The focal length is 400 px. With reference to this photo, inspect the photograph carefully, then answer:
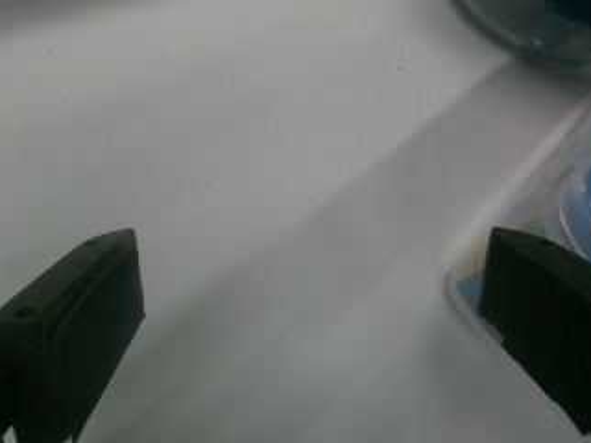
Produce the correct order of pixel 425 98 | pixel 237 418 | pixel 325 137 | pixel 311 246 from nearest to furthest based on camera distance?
pixel 237 418
pixel 311 246
pixel 325 137
pixel 425 98

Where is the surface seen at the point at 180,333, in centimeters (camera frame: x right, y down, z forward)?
(-3.7, 3.6, 12.7)

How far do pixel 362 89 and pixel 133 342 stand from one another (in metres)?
0.149

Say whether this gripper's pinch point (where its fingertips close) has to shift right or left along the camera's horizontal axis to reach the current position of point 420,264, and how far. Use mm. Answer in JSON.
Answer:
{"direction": "right", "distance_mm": 46}

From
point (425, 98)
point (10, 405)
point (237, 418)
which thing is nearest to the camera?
point (10, 405)

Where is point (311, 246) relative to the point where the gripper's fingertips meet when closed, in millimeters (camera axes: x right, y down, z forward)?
(3, 2, 38)

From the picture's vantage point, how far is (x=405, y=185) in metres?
0.175

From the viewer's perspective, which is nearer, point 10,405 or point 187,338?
point 10,405

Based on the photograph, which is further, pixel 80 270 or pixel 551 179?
pixel 551 179

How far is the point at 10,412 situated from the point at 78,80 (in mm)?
139

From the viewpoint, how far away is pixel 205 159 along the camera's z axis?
156mm

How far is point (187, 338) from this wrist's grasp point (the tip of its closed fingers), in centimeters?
5.0

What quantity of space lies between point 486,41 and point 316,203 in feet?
0.520

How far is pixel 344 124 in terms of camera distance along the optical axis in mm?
182

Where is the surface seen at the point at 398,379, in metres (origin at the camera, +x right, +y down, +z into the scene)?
(0.035, 0.054, 0.139)

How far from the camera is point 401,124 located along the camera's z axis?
0.190 meters

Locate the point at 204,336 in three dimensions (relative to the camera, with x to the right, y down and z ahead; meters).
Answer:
(-0.030, 0.037, 0.129)

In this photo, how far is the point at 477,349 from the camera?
0.497 feet

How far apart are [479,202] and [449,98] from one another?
0.059 meters

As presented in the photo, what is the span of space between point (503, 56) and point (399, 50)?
0.066m

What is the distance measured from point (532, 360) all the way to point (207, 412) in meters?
0.089

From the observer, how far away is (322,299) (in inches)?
5.67

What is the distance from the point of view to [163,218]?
0.142 metres

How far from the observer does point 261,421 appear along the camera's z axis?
4.83 inches

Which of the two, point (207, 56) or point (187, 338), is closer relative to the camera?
point (187, 338)

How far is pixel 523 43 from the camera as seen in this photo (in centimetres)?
23.2

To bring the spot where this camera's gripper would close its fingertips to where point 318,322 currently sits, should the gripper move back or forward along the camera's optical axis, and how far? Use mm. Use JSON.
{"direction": "forward", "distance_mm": 27}
